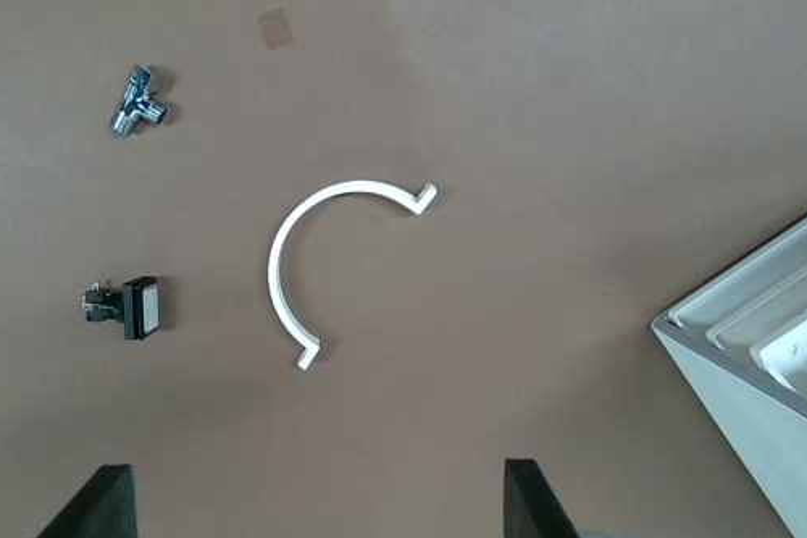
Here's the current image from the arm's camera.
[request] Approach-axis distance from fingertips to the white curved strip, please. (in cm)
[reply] 38.7 centimeters or so.
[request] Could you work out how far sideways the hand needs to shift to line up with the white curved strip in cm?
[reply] About 0.7 centimeters right, I think.
